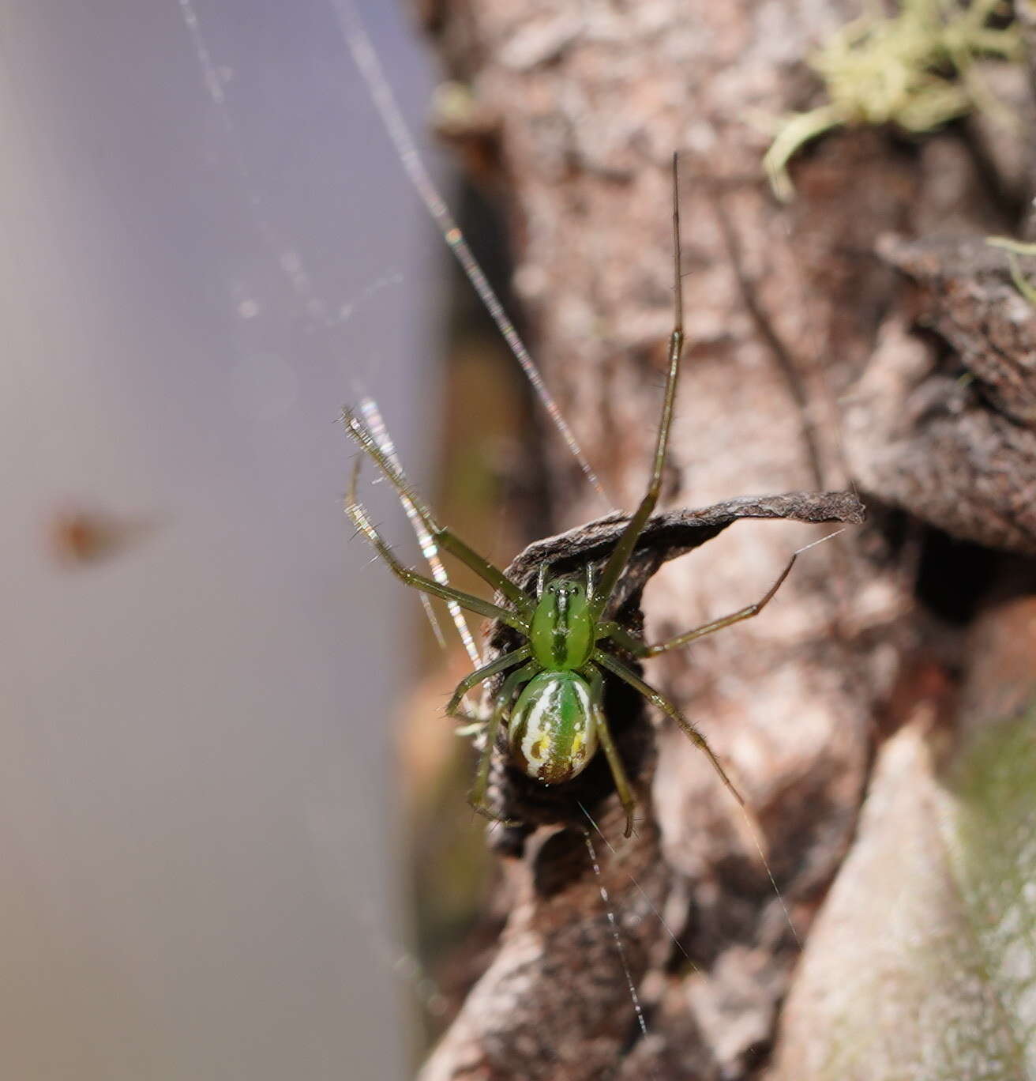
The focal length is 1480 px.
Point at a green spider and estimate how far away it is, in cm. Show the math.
Location: (554, 626)
Edges: (560, 783), (673, 161)
Apparent span = √((673 - 560)² + (783 - 161)²) = 632 px
True span ≈ 1.8 cm
Depth = focal length · true span / apparent span = 1480 · 1.8 / 632 = 4.2 cm
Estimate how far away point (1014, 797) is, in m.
0.042
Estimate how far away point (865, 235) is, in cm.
5.1
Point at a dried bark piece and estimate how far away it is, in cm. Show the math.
Location: (625, 608)
Edges: (496, 842), (739, 499)
Apparent span = √((739 - 496)² + (842 - 499)²) = 420 px
True span ≈ 1.1 cm
Depth = focal length · true span / apparent span = 1480 · 1.1 / 420 = 3.9 cm
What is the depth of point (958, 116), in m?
0.051
